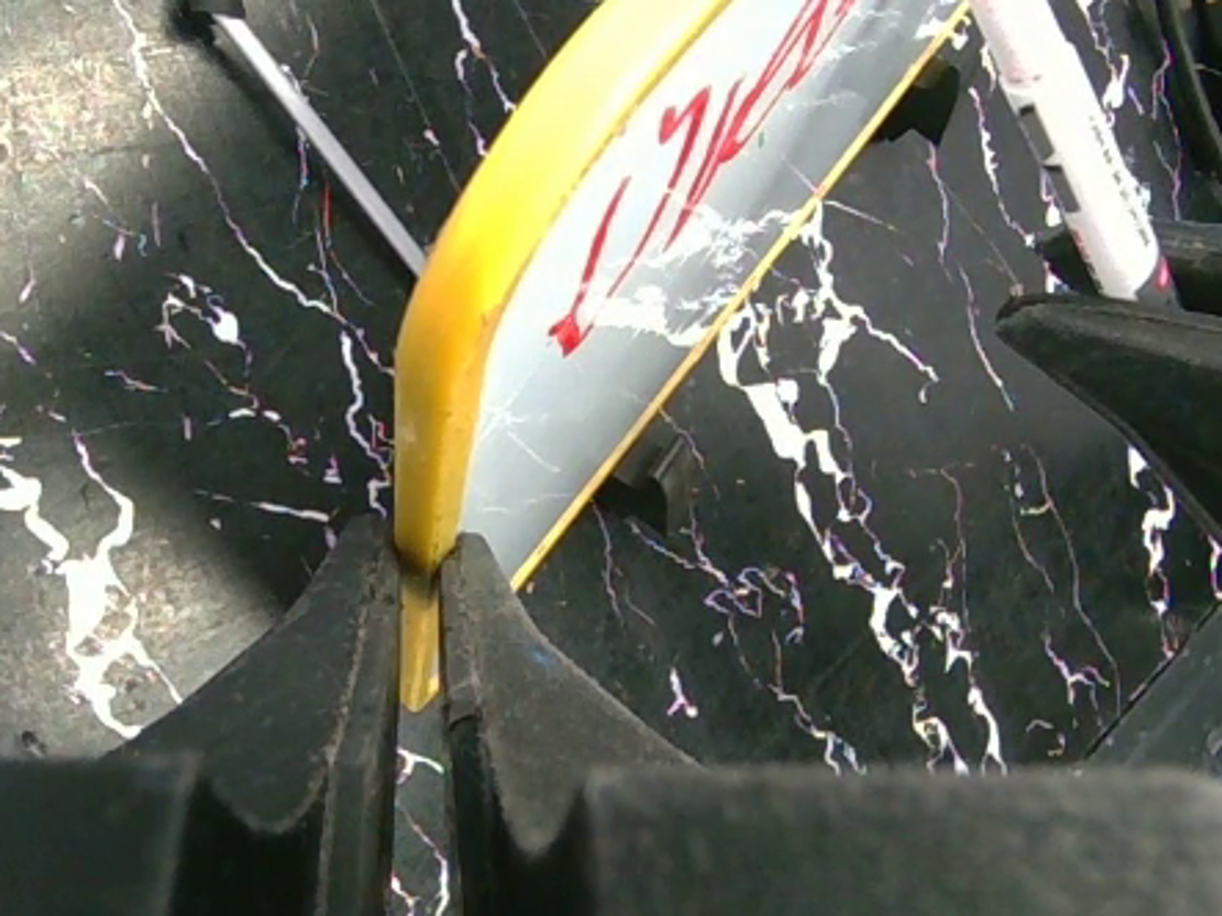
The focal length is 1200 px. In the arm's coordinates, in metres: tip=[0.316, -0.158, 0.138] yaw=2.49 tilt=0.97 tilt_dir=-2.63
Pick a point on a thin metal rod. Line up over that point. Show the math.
Thin metal rod: pixel (241, 40)
Going straight down, the gripper lands at: (143, 478)
Error right in the image ≈ 0.020 m
Error up in the image ≈ 0.094 m
Image right, in the arm's axes = (cos(yaw), sin(yaw)) = (cos(2.49), sin(2.49)) = (-0.795, 0.606)
Image up, in the arm's axes = (-sin(yaw), cos(yaw)) = (-0.606, -0.795)
Move = error right * image right + error up * image up = 0.020 * (-0.795, 0.606) + 0.094 * (-0.606, -0.795) = (-0.073, -0.063) m
Goal = tip + move = (0.316, -0.158) + (-0.073, -0.063) = (0.243, -0.221) m
Distance to move = sqrt((-0.073)^2 + (-0.063)^2) = 0.096 m
Lined up already (within 0.02 m)? 0.096 >= 0.02, so no
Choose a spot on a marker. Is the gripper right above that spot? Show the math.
Marker: pixel (1038, 67)
Going straight down, the gripper lands at: (143, 478)
Error right in the image ≈ 0.080 m
Error up in the image ≈ 0.063 m
Image right, in the arm's axes = (cos(yaw), sin(yaw)) = (cos(2.49), sin(2.49)) = (-0.795, 0.606)
Image up, in the arm's axes = (-sin(yaw), cos(yaw)) = (-0.606, -0.795)
Move = error right * image right + error up * image up = 0.080 * (-0.795, 0.606) + 0.063 * (-0.606, -0.795) = (-0.102, -0.002) m
Goal = tip + move = (0.316, -0.158) + (-0.102, -0.002) = (0.214, -0.160) m
Distance to move = sqrt((-0.102)^2 + (-0.002)^2) = 0.102 m
Lined up (within 0.02 m)? 0.102 >= 0.02, so no
